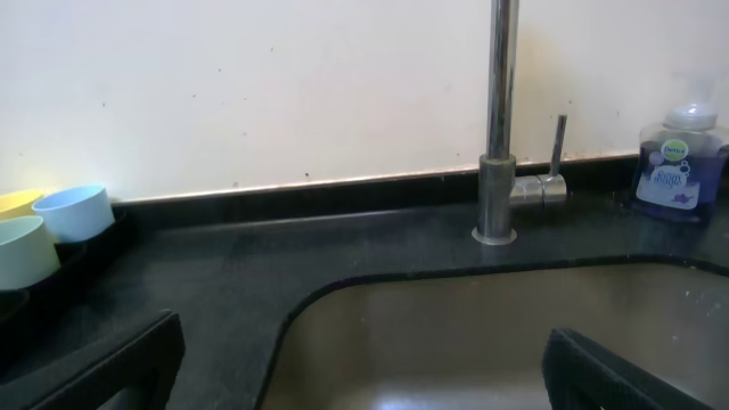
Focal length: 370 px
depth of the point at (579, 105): 46 cm
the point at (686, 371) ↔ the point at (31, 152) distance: 79 cm
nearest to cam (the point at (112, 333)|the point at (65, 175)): The point at (112, 333)
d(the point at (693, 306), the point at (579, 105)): 25 cm
